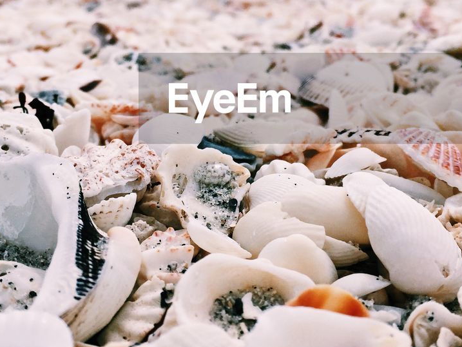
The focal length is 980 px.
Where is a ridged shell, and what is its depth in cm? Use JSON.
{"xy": [408, 239], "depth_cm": 25.8}
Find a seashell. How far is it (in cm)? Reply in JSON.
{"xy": [335, 346], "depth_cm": 21.7}
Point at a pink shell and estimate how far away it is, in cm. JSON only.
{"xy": [434, 155], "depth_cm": 31.3}
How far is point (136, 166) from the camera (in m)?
0.300
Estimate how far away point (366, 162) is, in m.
0.318
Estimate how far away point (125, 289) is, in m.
0.250
